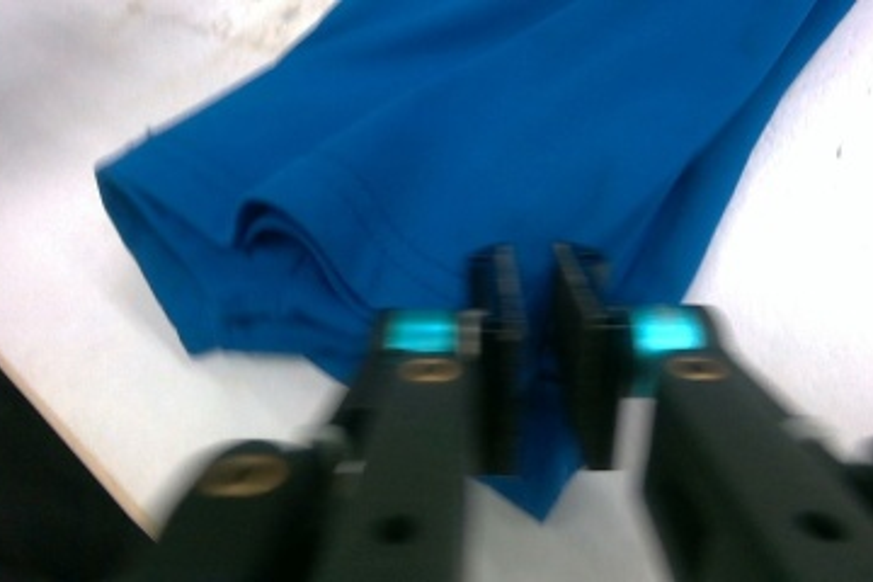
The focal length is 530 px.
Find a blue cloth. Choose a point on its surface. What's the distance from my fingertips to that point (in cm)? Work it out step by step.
Where the fingertips would meet: pixel (518, 331), depth ≈ 11.2 cm
Blue cloth: pixel (457, 127), depth ≈ 14.6 cm
Ahead = object depth − fingertip depth = 14.6 − 11.2 = 3.4 cm
Right of the fingertips ≈ -1.4 cm
Down from the fingertips ≈ -5.4 cm
Distance = √(ahead² + right² + down²) = √(3.4² + (-1.4)² + (-5.4)²) = 6.5 cm
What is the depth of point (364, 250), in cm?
12.4
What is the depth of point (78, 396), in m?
0.156
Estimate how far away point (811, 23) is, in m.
0.152
